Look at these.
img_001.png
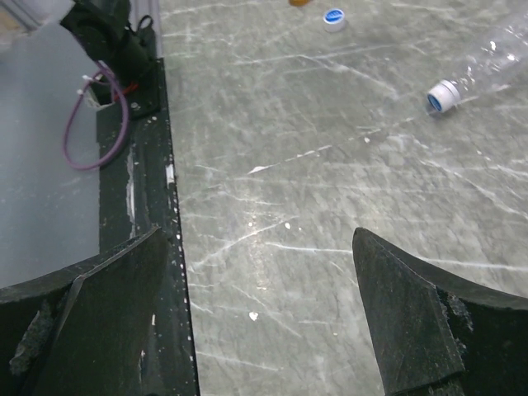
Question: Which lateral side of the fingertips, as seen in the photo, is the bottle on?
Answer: Right

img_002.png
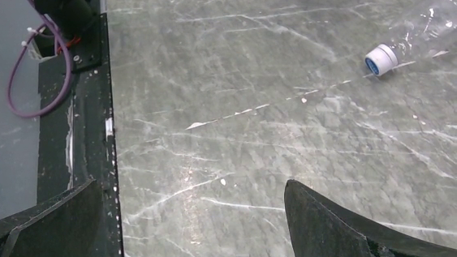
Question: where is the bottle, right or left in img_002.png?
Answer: Right

